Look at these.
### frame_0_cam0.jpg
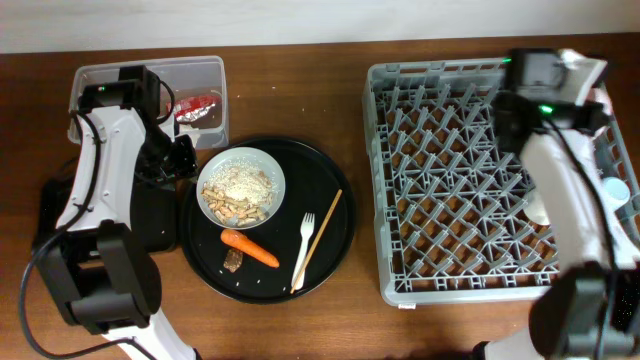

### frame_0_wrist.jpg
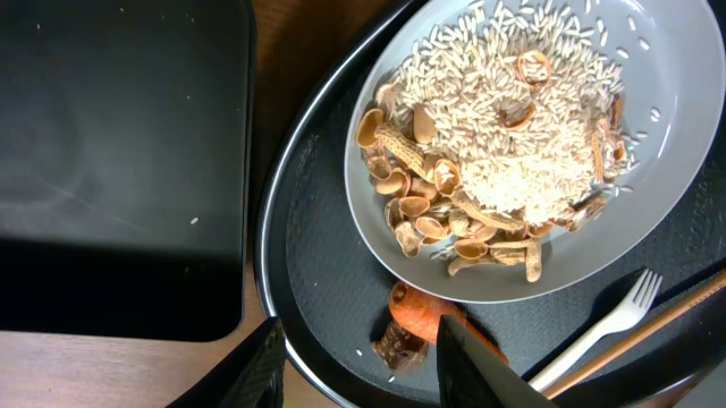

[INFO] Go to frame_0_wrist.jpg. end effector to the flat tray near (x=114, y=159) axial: 11 cm
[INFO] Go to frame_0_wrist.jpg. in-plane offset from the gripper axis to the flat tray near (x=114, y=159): 13 cm left, then 1 cm up
